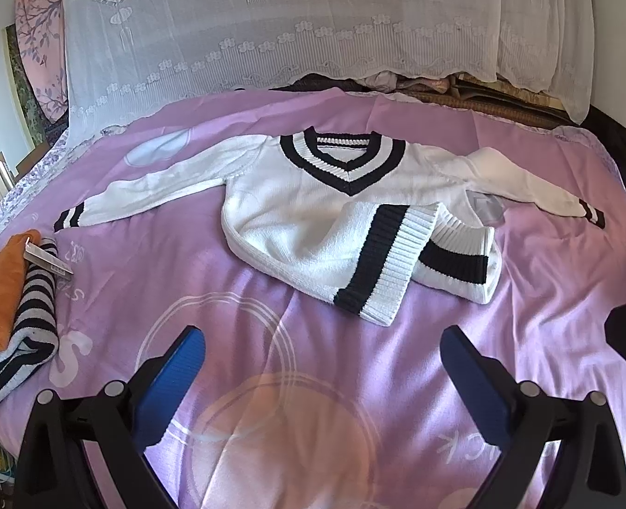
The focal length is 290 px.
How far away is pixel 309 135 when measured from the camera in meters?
0.498

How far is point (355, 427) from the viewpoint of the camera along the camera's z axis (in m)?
0.180

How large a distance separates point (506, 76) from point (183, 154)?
868 mm

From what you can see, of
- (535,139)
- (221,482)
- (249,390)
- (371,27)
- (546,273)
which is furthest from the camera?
(371,27)

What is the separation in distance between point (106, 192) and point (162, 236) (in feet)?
0.690

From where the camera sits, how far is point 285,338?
23.8 centimetres

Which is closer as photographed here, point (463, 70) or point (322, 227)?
point (322, 227)

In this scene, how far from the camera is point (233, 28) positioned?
1.997 feet

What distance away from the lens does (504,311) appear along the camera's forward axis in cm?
23.8

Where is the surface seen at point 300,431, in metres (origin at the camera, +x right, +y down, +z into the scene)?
(-0.010, 0.130, 0.180)

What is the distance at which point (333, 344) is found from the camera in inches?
9.03

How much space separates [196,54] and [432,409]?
3.183 feet

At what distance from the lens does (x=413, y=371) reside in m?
0.205

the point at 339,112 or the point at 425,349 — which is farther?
the point at 339,112

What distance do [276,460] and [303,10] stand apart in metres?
0.914

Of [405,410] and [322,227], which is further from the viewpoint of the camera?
[322,227]

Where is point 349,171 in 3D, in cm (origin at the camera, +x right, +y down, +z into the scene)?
(5.5, -12.6, 41.8)

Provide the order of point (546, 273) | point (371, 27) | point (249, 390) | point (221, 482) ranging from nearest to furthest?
point (221, 482) < point (249, 390) < point (546, 273) < point (371, 27)

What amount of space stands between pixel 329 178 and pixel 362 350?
0.261m

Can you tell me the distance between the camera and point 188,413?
0.186 m

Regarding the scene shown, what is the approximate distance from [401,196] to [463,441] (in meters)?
0.297

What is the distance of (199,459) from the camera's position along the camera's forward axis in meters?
0.160

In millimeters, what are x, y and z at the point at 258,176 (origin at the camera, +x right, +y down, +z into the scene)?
(-79, -111, 394)
